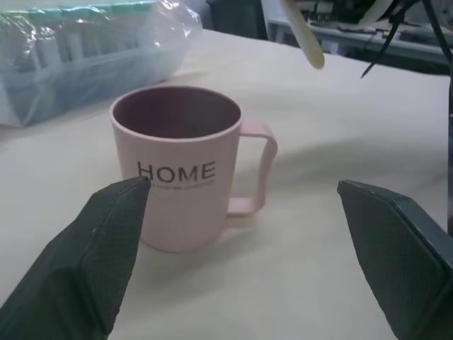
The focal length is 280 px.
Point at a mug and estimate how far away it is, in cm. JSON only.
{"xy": [175, 150], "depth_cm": 13.9}
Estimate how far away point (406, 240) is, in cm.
6.6
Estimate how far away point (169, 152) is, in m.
0.14
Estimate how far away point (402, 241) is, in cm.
6.7
